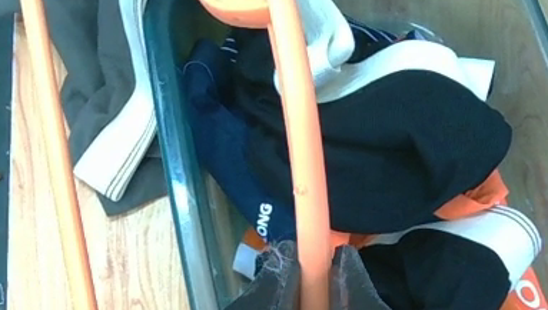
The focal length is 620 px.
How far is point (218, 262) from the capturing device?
0.34 meters

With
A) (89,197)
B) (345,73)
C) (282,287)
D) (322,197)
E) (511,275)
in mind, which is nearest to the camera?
(282,287)

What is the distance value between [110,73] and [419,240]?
0.732ft

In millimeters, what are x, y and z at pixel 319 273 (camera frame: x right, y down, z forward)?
(10, 24, 125)

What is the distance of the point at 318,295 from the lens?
0.12m

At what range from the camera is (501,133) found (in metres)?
0.31

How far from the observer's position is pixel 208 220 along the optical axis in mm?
347

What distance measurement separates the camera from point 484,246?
309mm

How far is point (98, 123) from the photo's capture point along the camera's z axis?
40.0 cm

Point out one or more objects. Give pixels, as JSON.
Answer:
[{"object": "orange hanger", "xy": [302, 127]}]

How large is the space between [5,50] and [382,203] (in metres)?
0.29

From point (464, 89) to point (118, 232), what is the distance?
0.757ft

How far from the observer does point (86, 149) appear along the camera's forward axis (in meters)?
0.40

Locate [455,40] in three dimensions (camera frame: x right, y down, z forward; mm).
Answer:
(137, -86, 454)

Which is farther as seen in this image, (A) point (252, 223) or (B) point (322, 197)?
(A) point (252, 223)

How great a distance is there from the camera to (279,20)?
140mm

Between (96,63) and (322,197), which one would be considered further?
(96,63)

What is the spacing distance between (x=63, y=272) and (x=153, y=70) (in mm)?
140
